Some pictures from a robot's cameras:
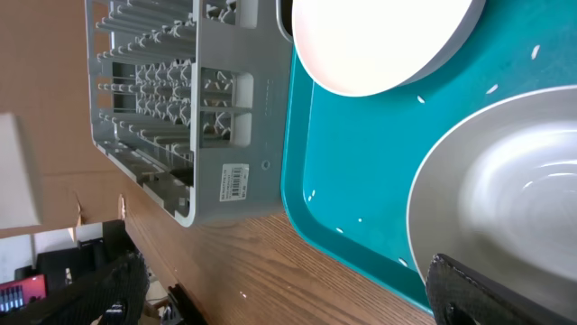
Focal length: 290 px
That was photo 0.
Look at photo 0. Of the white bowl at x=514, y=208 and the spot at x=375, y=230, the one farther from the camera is the spot at x=375, y=230.
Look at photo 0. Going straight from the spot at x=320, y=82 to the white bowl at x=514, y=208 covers 13.2 cm.
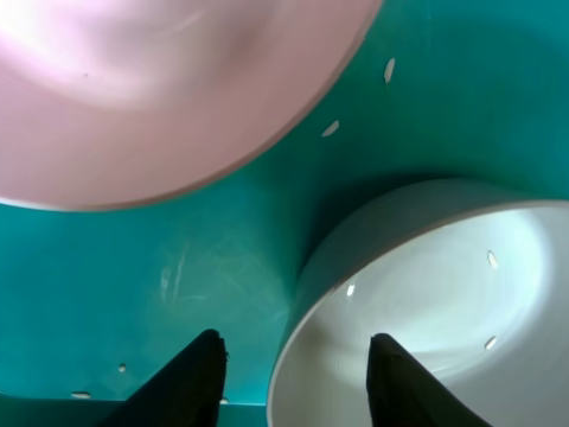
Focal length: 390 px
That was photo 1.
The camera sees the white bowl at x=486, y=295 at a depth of 14.6 cm.
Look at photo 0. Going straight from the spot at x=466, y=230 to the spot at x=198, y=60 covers 20.8 cm.
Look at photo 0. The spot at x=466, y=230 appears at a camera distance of 16.8 cm.
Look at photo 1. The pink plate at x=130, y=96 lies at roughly 10.5 cm from the camera.
